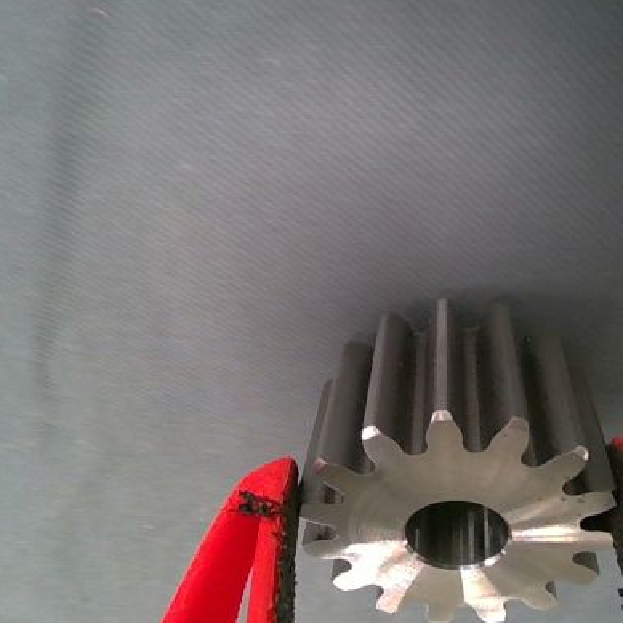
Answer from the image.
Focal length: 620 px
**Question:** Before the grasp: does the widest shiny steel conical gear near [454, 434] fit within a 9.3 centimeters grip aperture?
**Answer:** yes

